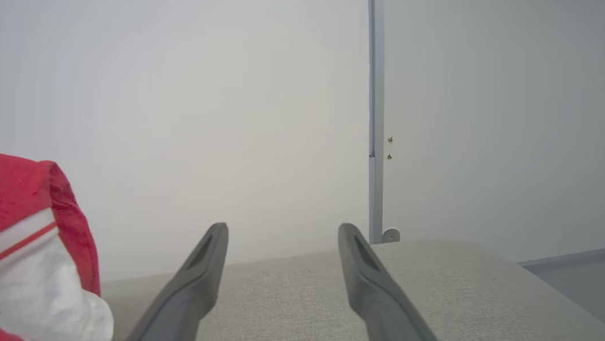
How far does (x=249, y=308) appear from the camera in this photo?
31.6cm

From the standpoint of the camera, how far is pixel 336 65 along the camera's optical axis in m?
0.53

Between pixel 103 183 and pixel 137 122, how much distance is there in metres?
0.14

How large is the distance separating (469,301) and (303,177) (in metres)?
0.34

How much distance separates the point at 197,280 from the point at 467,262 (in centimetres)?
41.0

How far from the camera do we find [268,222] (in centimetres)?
58.0

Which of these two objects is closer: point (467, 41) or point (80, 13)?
point (80, 13)

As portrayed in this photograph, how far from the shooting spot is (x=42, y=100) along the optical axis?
438 millimetres

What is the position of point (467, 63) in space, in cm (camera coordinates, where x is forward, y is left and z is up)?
(61.7, -34.2, 22.3)

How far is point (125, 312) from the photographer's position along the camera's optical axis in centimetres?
31.9

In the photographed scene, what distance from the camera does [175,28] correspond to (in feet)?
1.51

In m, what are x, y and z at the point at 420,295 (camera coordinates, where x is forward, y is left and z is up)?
(0.325, -0.134, -0.144)

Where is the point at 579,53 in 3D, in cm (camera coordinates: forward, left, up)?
(65.6, -61.6, 26.1)

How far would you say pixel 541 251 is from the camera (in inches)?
31.00

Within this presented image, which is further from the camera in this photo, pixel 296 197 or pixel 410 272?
pixel 296 197

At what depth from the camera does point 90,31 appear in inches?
17.00

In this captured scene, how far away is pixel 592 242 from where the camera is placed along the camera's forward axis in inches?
32.06

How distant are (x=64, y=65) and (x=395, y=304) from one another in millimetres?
595

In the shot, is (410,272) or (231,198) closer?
(410,272)

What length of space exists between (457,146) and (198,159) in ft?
1.85

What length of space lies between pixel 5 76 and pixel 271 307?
569 mm
